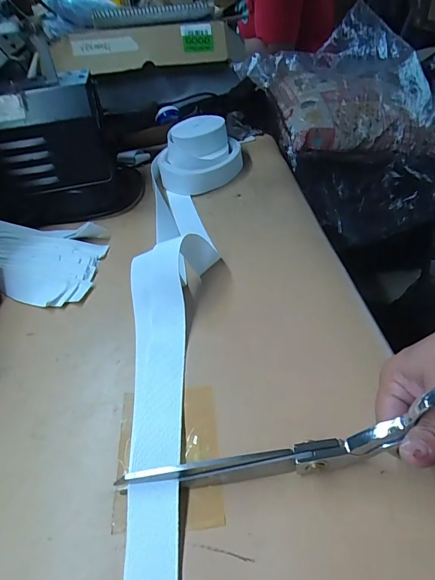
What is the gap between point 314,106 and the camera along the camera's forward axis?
0.65 m

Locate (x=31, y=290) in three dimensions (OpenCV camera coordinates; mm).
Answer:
(-198, 1, 409)

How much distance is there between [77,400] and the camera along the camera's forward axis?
313 mm

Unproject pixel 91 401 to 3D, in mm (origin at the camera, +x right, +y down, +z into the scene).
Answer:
(-102, 90, 311)

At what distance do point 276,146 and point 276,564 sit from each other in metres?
0.61

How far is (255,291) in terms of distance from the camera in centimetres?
39.9

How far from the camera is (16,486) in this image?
0.27 meters

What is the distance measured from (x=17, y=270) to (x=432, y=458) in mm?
411

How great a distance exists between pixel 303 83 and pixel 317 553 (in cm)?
71.1

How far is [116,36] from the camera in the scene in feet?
1.99

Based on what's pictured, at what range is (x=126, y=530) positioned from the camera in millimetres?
238

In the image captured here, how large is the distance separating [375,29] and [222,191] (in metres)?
0.57

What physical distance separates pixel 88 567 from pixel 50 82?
19.83 inches

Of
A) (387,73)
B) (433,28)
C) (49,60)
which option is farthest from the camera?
(433,28)

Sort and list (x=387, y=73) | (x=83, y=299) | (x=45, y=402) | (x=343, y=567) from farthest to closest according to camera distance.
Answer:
(x=387, y=73) → (x=83, y=299) → (x=45, y=402) → (x=343, y=567)

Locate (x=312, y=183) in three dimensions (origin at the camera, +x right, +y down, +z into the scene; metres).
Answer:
(0.159, -0.178, 0.640)

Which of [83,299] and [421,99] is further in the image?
[421,99]

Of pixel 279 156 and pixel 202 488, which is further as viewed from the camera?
pixel 279 156

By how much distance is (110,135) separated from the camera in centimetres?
62.1

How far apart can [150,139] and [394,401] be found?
21.97 inches

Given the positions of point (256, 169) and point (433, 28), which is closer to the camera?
point (256, 169)

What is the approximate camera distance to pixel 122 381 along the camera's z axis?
32.3cm

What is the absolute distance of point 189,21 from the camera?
1.999 feet
